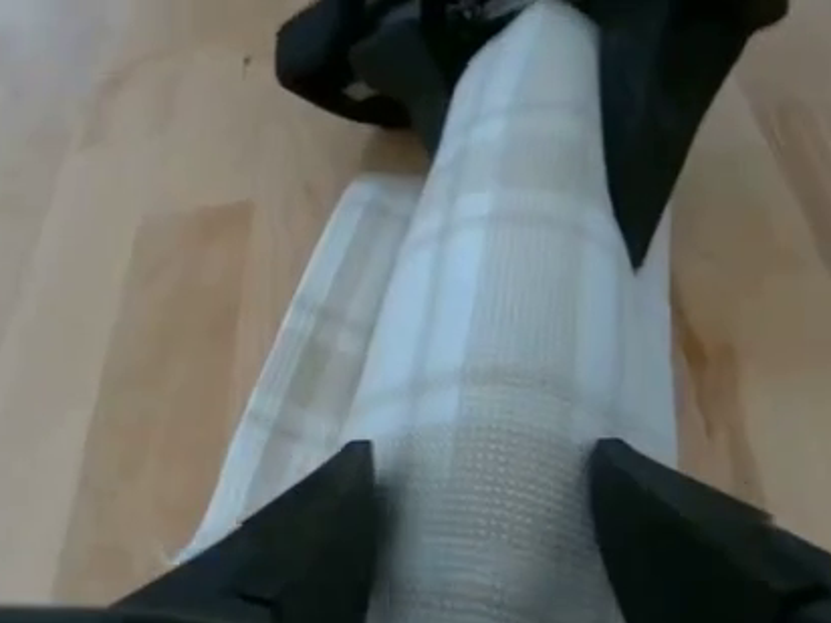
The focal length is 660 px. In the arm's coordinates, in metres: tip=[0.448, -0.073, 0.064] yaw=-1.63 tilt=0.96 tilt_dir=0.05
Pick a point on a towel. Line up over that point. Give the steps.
Towel: at (513, 363)
Spot straight below the gripper: (487, 483)
Gap right in the image: about 0.006 m
Gap up in the image: about 0.019 m
Image right, in the arm's axes = (cos(yaw), sin(yaw)) = (cos(-1.63), sin(-1.63)) = (-0.059, -0.998)
Image up, in the arm's axes = (-sin(yaw), cos(yaw)) = (0.998, -0.059)
Move = gap right * image right + gap up * image up = 0.006 * (-0.059, -0.998) + 0.019 * (0.998, -0.059) = (0.019, -0.007) m
Target = tip + move = (0.448, -0.073) + (0.019, -0.007) = (0.467, -0.080) m
Distance to move = sqrt(0.019^2 + (-0.007)^2) = 0.02025 m
Lined up to begin with (within 0.02 m)? 0.02025 >= 0.02, so no
